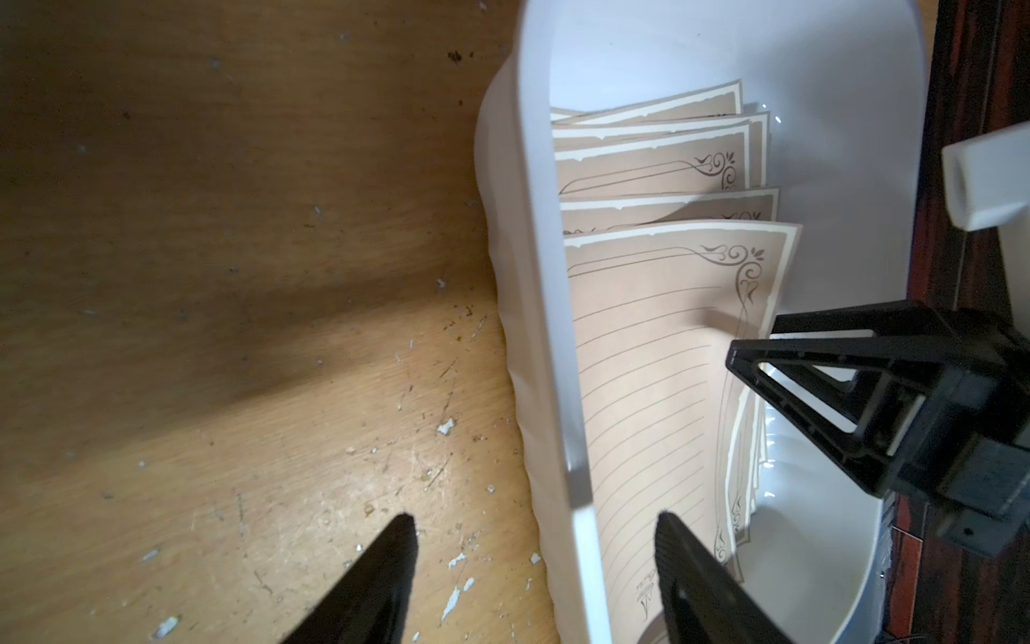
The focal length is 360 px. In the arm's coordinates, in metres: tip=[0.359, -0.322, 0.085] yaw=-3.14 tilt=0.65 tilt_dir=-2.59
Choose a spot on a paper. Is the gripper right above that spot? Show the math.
Paper: at (695, 162)
Spot straight below the gripper: (441, 434)
Error right in the image: about 0.137 m
Error up in the image: about 0.116 m
Image right, in the arm's axes = (cos(yaw), sin(yaw)) = (cos(-3.14), sin(-3.14)) = (-1.000, -0.002)
Image up, in the arm's axes = (-sin(yaw), cos(yaw)) = (0.002, -1.000)
Move = error right * image right + error up * image up = 0.137 * (-1.000, -0.002) + 0.116 * (0.002, -1.000) = (-0.137, -0.116) m
Goal = tip + move = (0.359, -0.322) + (-0.137, -0.116) = (0.222, -0.438) m
Distance to move = sqrt((-0.137)^2 + (-0.116)^2) = 0.180 m
Lined up (within 0.02 m)? 0.180 >= 0.02, so no
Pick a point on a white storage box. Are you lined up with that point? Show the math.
White storage box: at (828, 63)
Spot straight below the gripper: (441, 434)
Error right in the image: about 0.180 m
Error up in the image: about 0.157 m
Image right, in the arm's axes = (cos(yaw), sin(yaw)) = (cos(-3.14), sin(-3.14)) = (-1.000, -0.002)
Image up, in the arm's axes = (-sin(yaw), cos(yaw)) = (0.002, -1.000)
Move = error right * image right + error up * image up = 0.180 * (-1.000, -0.002) + 0.157 * (0.002, -1.000) = (-0.180, -0.157) m
Goal = tip + move = (0.359, -0.322) + (-0.180, -0.157) = (0.179, -0.479) m
Distance to move = sqrt((-0.180)^2 + (-0.157)^2) = 0.239 m
Lined up (within 0.02 m)? 0.239 >= 0.02, so no
